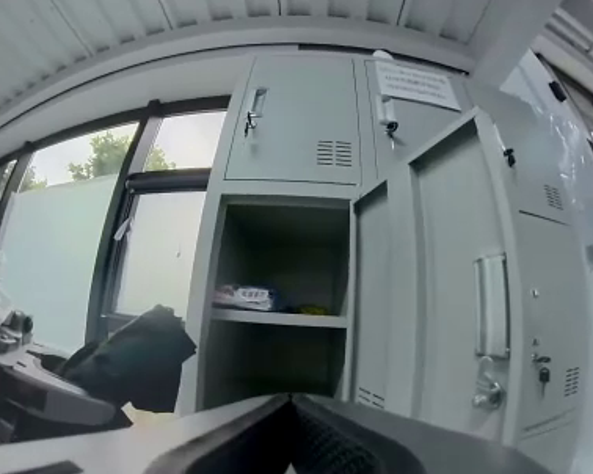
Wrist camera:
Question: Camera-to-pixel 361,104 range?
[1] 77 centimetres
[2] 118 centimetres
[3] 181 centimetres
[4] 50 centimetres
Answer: [4]

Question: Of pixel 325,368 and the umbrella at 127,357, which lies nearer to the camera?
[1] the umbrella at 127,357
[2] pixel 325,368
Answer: [1]

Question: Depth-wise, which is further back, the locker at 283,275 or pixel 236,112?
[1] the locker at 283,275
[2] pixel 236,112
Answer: [1]

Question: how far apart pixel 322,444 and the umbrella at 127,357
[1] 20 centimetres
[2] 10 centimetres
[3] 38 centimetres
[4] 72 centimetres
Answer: [1]

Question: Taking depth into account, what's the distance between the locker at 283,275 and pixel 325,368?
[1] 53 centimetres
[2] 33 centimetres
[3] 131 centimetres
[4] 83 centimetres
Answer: [2]

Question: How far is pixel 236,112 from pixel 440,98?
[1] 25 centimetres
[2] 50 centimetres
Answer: [2]

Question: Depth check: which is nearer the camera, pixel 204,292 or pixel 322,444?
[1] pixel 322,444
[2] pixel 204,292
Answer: [1]

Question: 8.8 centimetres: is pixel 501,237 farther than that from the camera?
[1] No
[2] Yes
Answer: [2]

